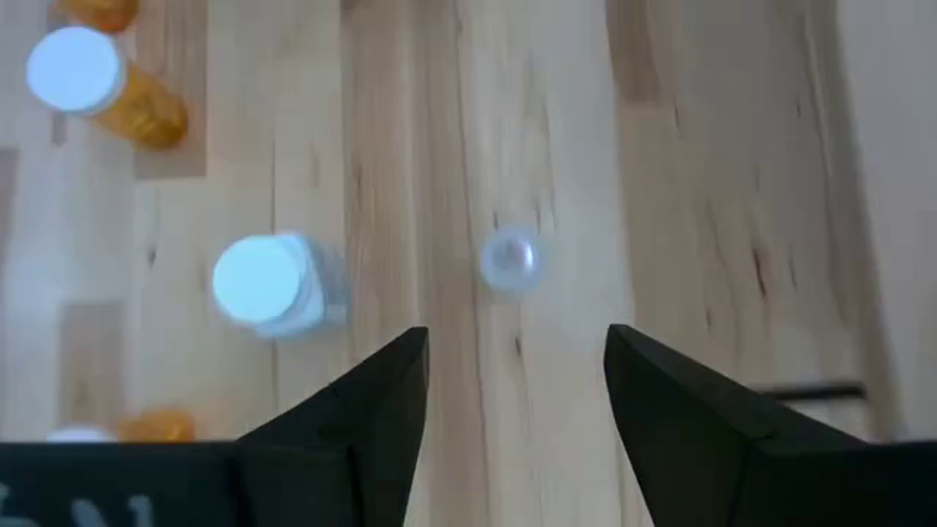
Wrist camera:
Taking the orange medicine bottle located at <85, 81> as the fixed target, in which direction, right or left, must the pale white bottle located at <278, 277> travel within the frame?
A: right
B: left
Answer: B
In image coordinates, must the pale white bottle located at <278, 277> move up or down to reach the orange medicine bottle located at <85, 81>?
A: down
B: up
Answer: B
